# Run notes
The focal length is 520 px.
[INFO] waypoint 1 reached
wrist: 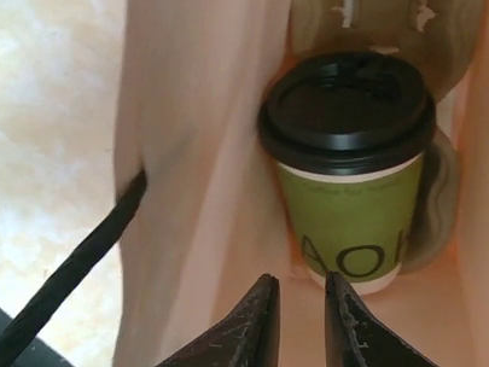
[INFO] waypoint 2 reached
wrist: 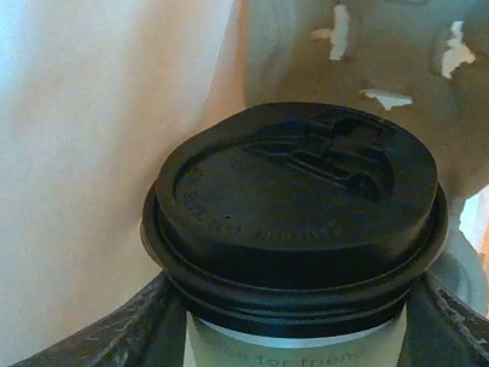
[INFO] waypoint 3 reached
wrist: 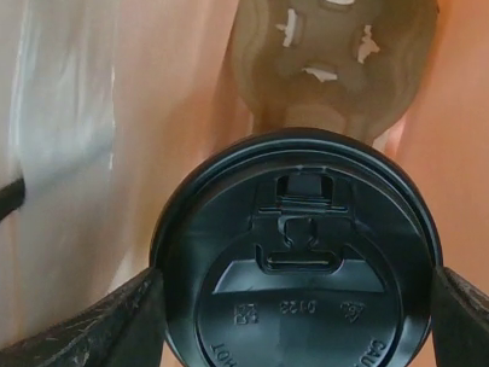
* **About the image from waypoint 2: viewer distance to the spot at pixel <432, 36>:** 18 cm
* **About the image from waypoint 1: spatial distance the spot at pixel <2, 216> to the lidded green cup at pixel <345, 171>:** 21 cm
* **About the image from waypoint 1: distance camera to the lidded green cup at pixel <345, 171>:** 19 cm
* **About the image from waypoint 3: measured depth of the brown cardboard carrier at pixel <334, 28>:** 22 cm
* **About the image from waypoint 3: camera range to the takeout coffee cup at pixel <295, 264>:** 14 cm
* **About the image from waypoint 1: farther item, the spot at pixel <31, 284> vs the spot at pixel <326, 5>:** The spot at pixel <31, 284>
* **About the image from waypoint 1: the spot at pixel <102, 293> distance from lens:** 35 cm
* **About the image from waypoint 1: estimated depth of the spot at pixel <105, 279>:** 35 cm
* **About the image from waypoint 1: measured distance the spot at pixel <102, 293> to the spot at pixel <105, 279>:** 1 cm
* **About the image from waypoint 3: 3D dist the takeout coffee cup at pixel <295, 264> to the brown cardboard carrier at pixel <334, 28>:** 12 cm
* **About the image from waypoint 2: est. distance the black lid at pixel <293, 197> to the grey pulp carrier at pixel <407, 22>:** 9 cm
